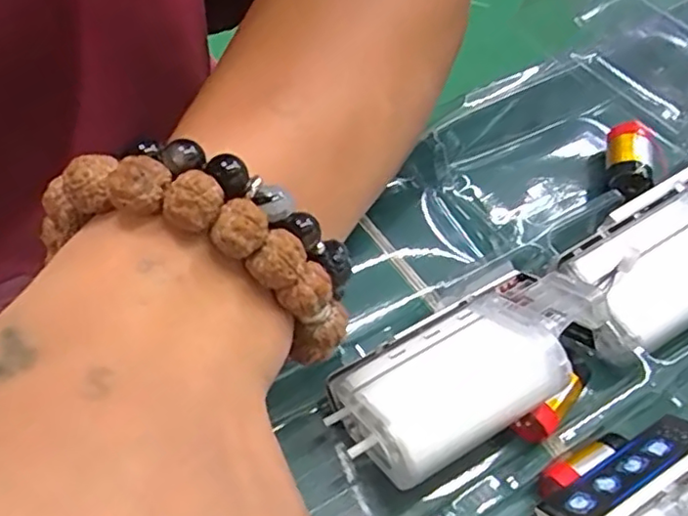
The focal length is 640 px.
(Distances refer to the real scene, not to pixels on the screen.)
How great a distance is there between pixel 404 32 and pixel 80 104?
4.74 inches

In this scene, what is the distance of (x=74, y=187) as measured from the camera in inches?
5.29

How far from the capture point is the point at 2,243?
10.44 inches

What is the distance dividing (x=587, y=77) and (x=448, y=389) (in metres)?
0.143

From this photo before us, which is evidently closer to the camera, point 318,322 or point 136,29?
point 318,322

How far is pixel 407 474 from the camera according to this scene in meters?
0.162

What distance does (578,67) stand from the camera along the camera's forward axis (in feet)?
0.813

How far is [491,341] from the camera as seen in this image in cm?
18.2

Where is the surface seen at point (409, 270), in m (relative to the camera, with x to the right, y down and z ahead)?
(0.024, 0.004, 0.231)

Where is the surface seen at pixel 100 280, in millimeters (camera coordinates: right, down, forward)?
(-48, 5, 127)

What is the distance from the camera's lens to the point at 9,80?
21.5 cm

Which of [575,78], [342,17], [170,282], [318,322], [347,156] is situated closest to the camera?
[170,282]

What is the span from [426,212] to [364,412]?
10.3 centimetres

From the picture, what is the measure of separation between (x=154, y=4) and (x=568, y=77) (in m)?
0.157

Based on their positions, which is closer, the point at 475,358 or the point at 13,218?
the point at 475,358

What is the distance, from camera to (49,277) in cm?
13.1

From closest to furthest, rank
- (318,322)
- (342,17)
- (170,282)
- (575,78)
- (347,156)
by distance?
(170,282)
(318,322)
(347,156)
(342,17)
(575,78)

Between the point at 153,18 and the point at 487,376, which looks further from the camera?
the point at 153,18

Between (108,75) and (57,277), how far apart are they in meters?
0.123

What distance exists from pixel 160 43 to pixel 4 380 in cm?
15.3

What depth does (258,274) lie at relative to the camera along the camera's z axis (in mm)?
140

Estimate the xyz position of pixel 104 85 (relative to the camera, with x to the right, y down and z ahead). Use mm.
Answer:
(-87, -62, 232)

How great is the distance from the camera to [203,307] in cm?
13.2
